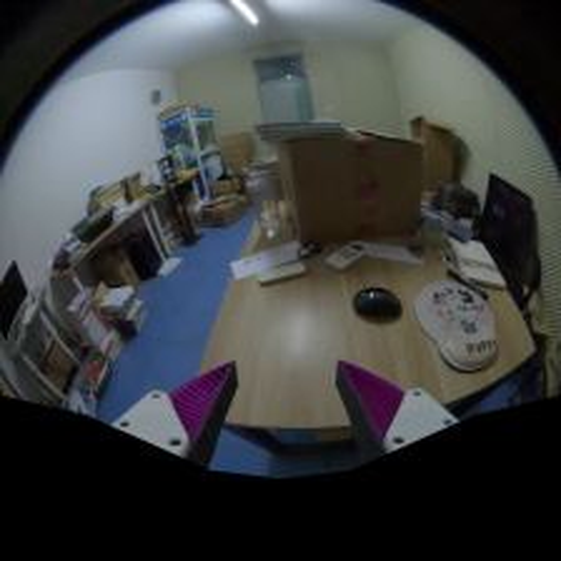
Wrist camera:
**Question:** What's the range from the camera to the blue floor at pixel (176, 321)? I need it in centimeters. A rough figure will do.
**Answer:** 147 cm

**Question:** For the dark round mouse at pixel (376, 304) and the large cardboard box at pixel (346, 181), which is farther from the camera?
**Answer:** the large cardboard box

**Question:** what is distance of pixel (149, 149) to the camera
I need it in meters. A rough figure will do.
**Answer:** 2.36 m

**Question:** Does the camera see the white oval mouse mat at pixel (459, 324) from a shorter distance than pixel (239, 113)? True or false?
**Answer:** true

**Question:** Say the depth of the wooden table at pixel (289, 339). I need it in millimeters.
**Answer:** 399 mm

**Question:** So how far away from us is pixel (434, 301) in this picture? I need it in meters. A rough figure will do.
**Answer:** 0.40 m

